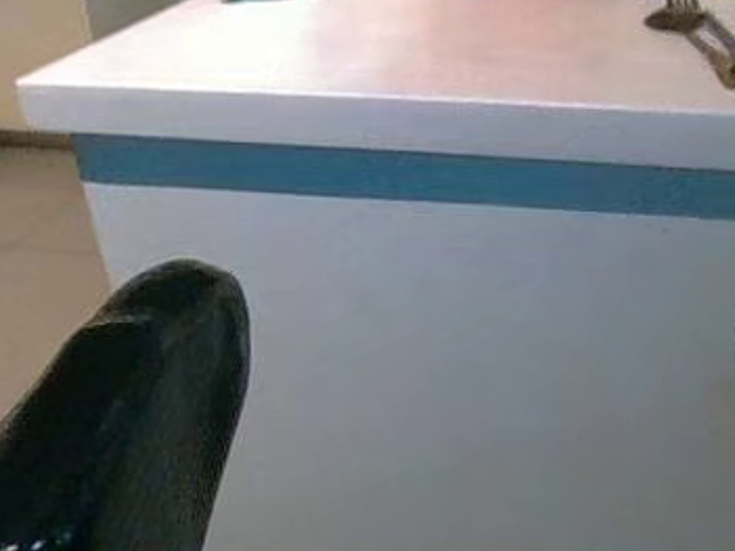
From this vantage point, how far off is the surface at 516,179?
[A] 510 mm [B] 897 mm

A

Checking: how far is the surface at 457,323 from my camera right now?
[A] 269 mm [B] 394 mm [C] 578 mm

C

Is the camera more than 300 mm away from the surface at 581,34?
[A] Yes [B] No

A

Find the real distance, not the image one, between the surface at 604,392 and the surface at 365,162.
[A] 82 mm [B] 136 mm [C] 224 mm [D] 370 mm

C

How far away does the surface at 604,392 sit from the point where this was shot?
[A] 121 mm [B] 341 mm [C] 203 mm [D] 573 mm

D

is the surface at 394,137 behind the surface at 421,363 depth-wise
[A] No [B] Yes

A

